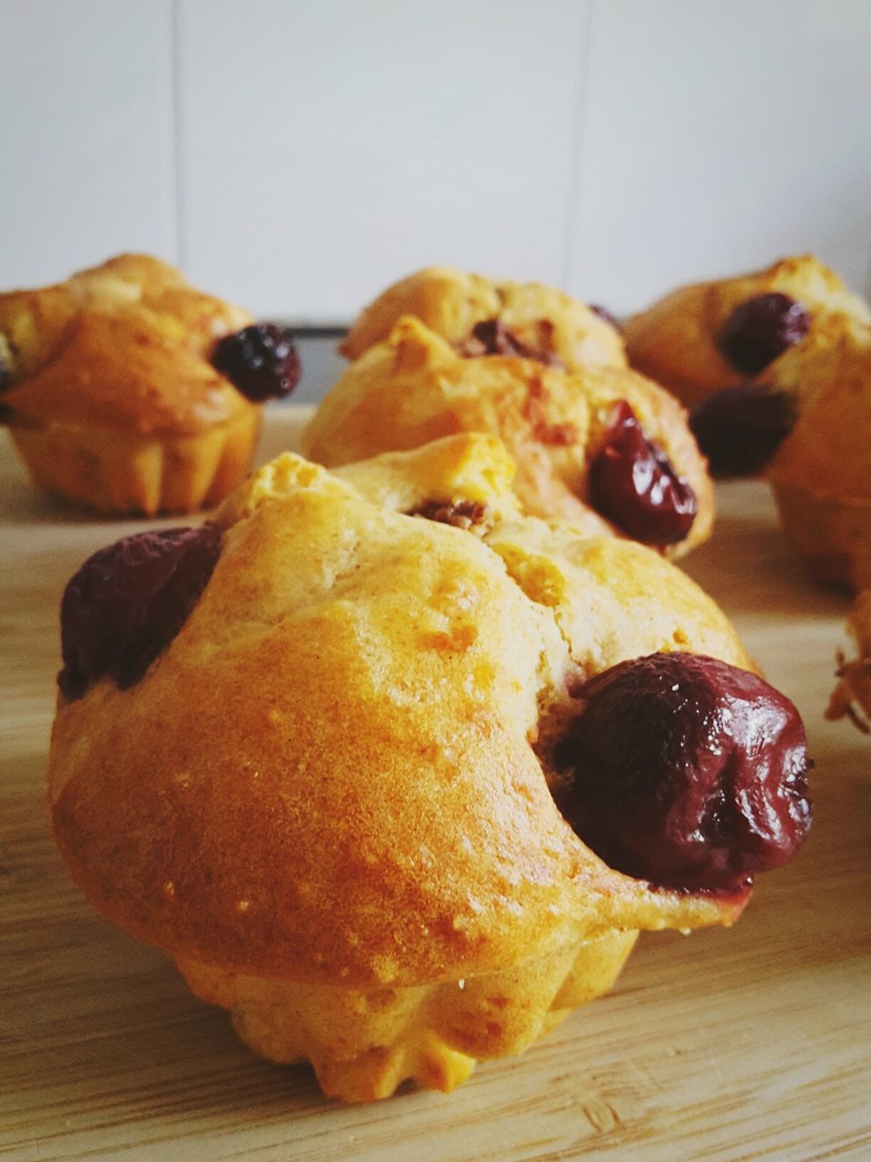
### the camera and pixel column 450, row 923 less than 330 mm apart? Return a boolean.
true

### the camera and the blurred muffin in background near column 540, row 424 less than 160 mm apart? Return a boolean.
false

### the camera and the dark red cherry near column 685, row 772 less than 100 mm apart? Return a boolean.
false

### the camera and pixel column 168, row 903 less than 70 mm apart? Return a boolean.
false

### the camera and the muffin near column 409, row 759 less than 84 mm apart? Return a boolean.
false

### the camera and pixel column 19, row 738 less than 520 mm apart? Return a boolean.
true

